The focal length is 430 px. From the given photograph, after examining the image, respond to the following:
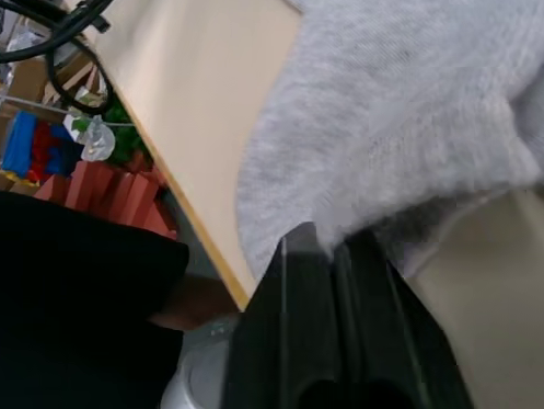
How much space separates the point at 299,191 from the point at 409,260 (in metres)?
0.037

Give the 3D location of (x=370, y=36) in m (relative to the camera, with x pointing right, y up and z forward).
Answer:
(0.026, 0.044, 0.109)

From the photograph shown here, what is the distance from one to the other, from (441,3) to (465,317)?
0.072 m

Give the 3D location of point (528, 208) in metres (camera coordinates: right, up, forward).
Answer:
(0.050, -0.001, 0.080)

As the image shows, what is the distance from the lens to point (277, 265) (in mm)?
72

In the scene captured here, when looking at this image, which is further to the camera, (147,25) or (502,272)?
(147,25)

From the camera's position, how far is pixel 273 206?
11.8 centimetres

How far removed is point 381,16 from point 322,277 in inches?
2.96

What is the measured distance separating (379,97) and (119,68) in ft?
0.766

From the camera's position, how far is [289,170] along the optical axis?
0.116m

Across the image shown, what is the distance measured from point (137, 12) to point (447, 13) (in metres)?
0.248

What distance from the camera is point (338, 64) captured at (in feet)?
0.370

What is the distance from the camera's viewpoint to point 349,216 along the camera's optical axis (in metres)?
0.075

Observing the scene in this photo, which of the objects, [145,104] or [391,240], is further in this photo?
[145,104]

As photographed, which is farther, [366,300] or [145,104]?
[145,104]

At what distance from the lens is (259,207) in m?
0.122

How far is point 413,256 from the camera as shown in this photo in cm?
8.6

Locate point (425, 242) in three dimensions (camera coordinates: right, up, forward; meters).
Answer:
(0.030, -0.008, 0.084)

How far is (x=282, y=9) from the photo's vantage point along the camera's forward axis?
154 millimetres

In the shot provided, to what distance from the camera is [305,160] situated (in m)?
0.113

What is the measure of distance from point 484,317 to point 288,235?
45 millimetres
